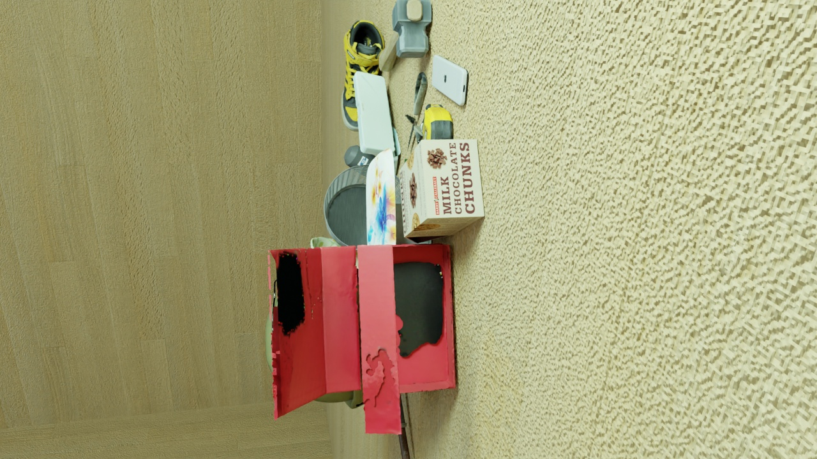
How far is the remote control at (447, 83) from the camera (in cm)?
79.3
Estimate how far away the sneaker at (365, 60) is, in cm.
127.9
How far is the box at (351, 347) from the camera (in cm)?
78.5
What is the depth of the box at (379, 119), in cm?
117.9
